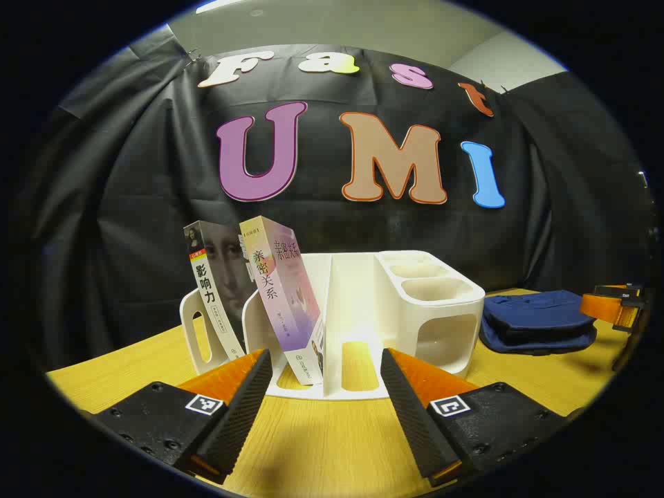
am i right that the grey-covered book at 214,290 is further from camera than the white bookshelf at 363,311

No

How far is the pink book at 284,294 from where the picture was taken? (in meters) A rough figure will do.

0.22m

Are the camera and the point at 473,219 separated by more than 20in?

Yes

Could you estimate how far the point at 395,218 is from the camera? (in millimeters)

581mm

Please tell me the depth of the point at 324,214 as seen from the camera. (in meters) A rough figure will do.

0.56m

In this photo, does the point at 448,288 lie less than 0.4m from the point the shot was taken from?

Yes

